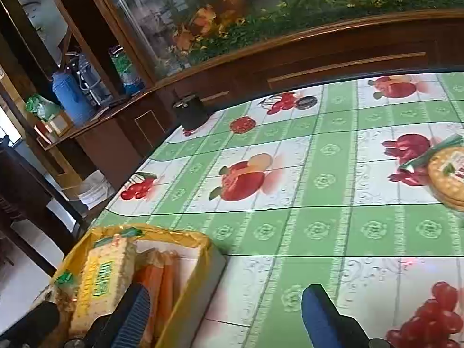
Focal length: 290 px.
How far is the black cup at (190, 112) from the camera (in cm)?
58.0
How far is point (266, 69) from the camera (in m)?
1.09
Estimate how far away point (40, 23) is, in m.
3.24
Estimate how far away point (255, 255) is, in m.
0.26
